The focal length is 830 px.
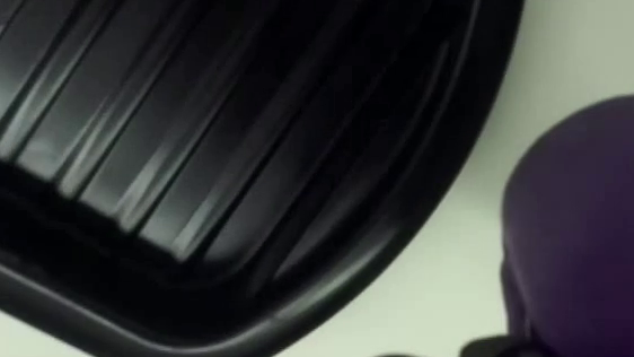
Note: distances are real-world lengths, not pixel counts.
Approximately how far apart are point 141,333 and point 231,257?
0.106 feet

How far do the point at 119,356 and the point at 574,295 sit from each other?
133 mm

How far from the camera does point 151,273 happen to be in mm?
232

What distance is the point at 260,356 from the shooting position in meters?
0.217

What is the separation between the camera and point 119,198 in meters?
0.228

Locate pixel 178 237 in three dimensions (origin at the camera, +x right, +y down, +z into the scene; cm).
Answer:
(-3.6, 1.6, 23.2)

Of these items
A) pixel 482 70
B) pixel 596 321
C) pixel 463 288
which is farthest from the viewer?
pixel 463 288

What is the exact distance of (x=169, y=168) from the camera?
227mm

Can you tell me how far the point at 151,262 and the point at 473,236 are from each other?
9.1 cm

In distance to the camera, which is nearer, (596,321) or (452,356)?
(596,321)

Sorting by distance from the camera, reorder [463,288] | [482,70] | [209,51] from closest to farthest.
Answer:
1. [482,70]
2. [209,51]
3. [463,288]

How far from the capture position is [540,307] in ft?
0.412

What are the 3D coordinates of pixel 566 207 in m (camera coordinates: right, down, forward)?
(0.039, 0.004, 0.124)

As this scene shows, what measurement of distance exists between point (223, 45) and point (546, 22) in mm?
88

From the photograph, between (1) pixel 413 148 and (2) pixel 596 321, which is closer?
(2) pixel 596 321

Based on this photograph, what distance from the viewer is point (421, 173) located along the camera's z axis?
204mm

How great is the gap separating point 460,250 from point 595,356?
4.92 inches

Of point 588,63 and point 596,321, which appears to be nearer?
point 596,321

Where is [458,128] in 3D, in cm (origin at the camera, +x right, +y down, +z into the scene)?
(3.5, -1.2, 20.3)

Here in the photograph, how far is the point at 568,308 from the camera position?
0.121 meters

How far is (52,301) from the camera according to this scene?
0.213 m

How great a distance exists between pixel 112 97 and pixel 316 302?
0.073 meters

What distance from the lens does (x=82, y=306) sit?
21.4 cm
